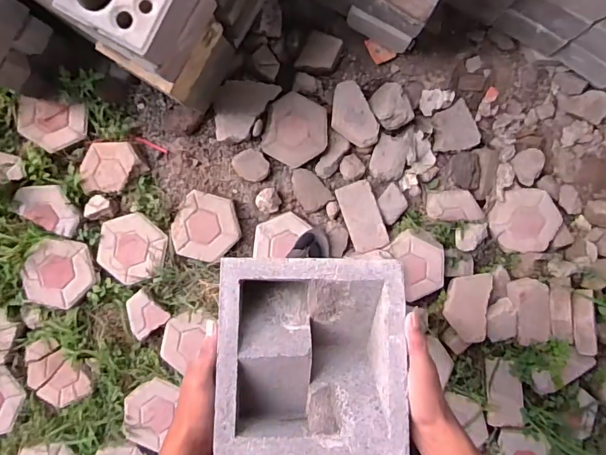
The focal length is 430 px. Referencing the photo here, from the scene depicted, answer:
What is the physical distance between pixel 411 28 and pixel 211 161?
2.240 ft

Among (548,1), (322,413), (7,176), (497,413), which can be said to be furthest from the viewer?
(497,413)

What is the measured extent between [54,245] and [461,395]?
1.363 m

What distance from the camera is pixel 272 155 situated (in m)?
1.298

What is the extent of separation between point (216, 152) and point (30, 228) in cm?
59.1

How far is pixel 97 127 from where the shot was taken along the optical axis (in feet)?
4.151

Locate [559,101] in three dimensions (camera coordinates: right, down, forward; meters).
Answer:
(0.827, -0.407, 1.378)

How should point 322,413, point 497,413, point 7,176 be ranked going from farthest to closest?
point 497,413 → point 7,176 → point 322,413

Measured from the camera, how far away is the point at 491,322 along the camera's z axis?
1426 mm

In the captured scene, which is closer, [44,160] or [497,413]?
[44,160]

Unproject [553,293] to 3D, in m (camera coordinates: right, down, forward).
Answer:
(0.799, 0.209, 1.384)

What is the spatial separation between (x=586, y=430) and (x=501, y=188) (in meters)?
0.860

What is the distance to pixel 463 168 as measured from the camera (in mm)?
1368

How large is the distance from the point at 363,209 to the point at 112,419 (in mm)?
1002

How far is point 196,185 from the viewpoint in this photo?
1.303m

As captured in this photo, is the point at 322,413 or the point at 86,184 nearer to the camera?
the point at 322,413

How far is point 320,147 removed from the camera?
1.277m

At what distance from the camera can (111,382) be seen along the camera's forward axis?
130.9 centimetres

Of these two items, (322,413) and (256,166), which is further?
(256,166)

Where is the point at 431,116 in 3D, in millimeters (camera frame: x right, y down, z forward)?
(407, -352, 1347)

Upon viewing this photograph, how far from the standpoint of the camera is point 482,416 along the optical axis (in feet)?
4.717

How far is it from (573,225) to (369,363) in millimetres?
1219

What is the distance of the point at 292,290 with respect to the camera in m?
0.511
